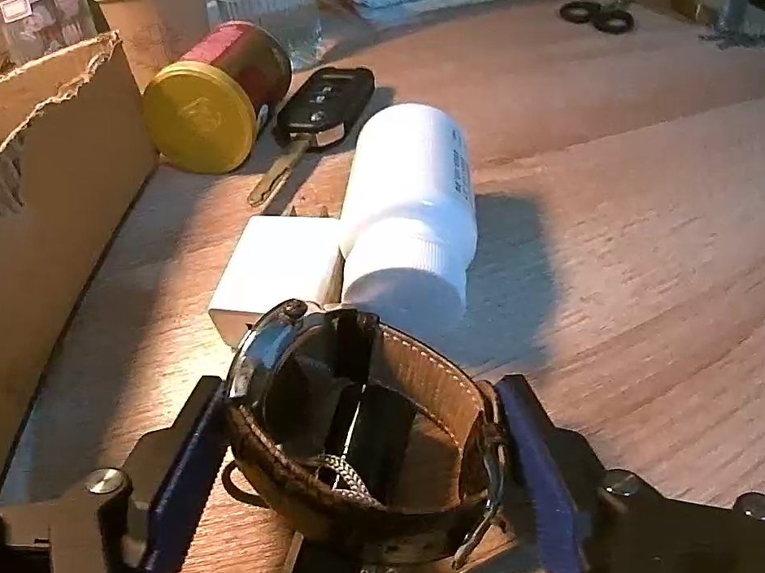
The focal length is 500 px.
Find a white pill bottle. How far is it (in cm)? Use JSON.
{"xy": [410, 212], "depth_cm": 13.6}
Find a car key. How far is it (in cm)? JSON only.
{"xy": [329, 102], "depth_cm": 23.4}
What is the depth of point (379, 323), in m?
0.120
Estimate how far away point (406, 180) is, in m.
0.144
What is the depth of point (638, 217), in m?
0.177
